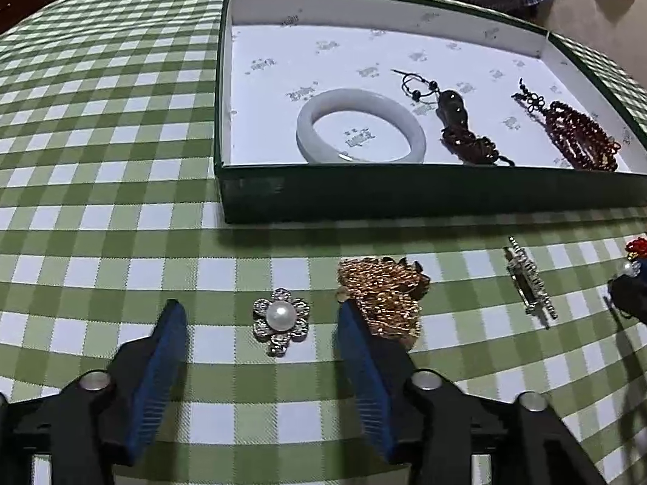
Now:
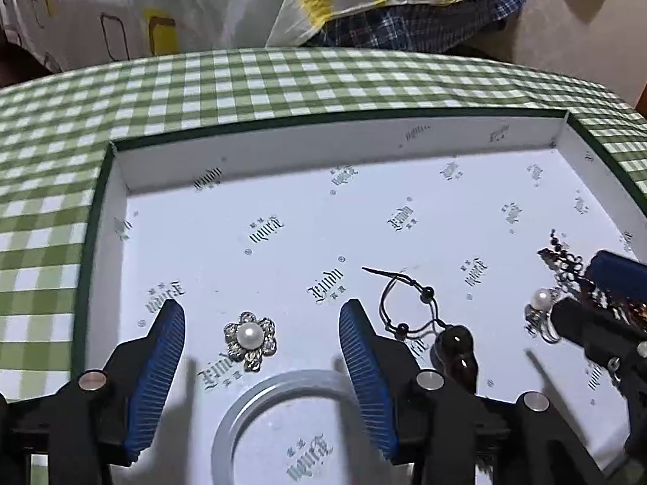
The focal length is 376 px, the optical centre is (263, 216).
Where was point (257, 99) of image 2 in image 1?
hidden
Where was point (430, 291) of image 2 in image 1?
[434, 87]
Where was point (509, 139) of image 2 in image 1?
[500, 41]
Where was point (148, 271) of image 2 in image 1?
[249, 54]
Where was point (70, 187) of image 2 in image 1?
[182, 24]
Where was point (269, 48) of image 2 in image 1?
out of view
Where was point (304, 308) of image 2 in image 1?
[352, 77]
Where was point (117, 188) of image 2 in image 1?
[229, 13]
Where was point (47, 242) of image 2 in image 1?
[168, 44]
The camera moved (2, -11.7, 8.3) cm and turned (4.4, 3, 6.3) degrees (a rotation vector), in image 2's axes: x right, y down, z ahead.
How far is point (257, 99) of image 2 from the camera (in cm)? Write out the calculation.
Same point in image 1: hidden, so can't triangulate
Depth ~ 30.1 cm
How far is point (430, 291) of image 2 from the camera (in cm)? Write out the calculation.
Same point in image 1: (434, 87)
Lens distortion: too large to triangulate
Depth ~ 15.7 cm
